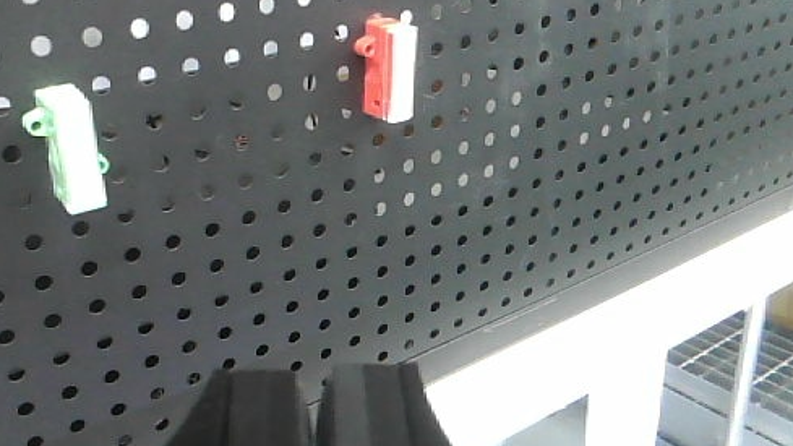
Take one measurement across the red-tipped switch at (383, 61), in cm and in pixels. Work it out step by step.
Actual span: about 3.9 cm
Edges: (380, 118), (387, 16)
Span in the image = sqrt((387 - 380)^2 + (118 - 16)^2) = 102 px
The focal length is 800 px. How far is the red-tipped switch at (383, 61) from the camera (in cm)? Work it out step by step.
Distance from the camera = focal length * actual span / span in the image = 800 * 3.9 / 102 = 30.6 cm
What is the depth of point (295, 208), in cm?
32.6
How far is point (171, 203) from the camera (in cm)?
29.9
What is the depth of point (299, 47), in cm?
30.3
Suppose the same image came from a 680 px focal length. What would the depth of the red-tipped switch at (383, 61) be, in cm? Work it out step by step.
Distance from the camera = focal length * actual span / span in the image = 680 * 3.9 / 102 = 26.0 cm
